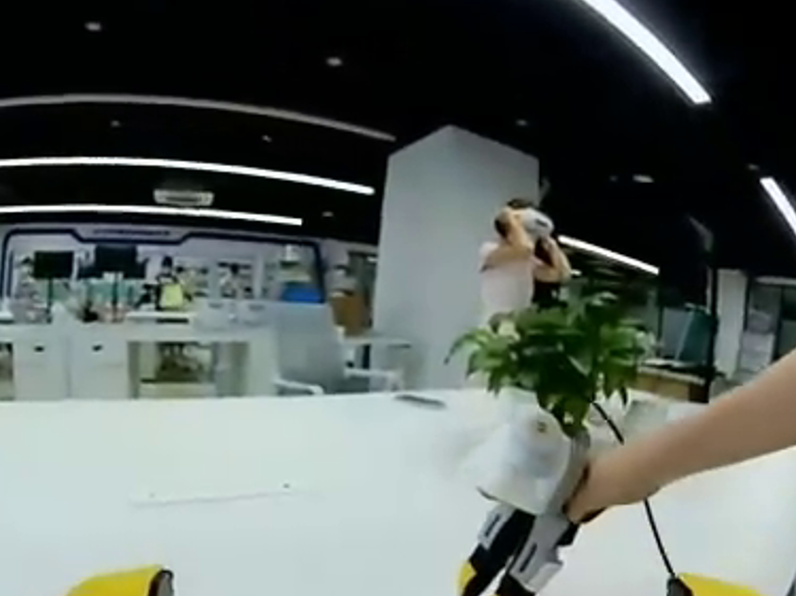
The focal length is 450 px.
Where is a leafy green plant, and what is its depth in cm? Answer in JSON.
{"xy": [576, 351], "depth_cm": 77.4}
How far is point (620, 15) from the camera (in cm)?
136.5
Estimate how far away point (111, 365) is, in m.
1.971
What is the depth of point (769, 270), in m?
3.818
